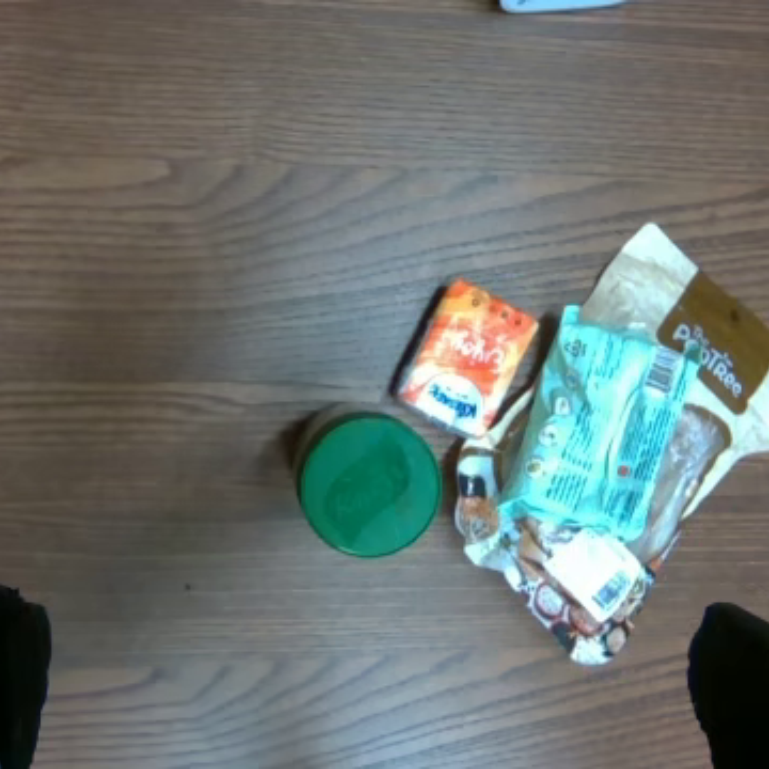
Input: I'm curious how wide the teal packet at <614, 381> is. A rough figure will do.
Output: approx. 3 inches
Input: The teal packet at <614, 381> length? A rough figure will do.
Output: approx. 4 inches
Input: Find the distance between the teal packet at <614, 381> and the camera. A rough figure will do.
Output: approx. 15 inches
